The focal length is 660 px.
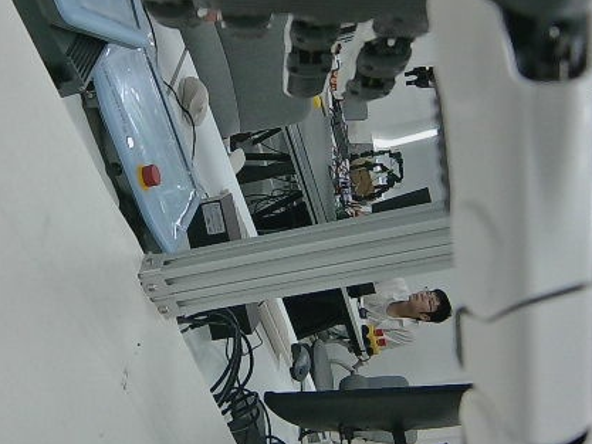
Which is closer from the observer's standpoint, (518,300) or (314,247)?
(518,300)

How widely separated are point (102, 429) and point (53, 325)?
0.375ft

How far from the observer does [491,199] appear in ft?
0.32

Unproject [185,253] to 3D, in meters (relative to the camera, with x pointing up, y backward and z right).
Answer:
(-0.035, -0.735, -0.125)

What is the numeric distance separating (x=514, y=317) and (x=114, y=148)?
29.88 inches

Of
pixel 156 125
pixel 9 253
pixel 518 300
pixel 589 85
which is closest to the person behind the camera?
pixel 589 85

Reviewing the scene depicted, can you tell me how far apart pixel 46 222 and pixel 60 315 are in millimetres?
78

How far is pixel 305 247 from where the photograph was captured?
712 millimetres

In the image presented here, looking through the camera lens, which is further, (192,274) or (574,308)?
(192,274)

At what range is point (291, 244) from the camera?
28.16 inches

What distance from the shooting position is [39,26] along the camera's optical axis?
0.62 metres

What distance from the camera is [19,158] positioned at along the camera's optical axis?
1.656 feet

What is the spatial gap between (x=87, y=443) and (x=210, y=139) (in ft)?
2.77

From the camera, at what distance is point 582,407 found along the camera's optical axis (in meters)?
0.13

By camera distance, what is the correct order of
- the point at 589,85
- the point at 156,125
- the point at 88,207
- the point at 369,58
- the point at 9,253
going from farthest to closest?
1. the point at 156,125
2. the point at 88,207
3. the point at 9,253
4. the point at 369,58
5. the point at 589,85

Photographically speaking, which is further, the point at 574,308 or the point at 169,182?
the point at 169,182

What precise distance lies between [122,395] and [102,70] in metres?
0.40

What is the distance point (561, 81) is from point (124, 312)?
61.7cm

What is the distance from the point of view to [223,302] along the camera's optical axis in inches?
29.25

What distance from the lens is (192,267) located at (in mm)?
727

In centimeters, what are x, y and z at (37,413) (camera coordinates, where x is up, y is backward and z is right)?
(-13.9, -47.5, -18.8)

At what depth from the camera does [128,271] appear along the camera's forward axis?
68.0cm

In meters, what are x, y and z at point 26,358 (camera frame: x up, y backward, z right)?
(-0.099, -0.472, -0.196)
